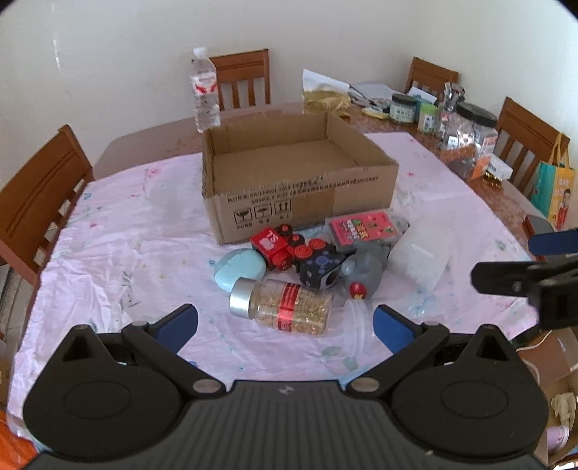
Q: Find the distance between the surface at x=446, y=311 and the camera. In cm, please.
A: 25.3 centimetres
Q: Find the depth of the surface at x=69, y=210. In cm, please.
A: 41.4 centimetres
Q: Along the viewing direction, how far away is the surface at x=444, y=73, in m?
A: 1.031 metres
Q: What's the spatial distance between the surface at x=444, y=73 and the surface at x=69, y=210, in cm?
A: 165.5 centimetres
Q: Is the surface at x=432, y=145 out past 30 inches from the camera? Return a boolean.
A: false
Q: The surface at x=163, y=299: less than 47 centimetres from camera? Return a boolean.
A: true
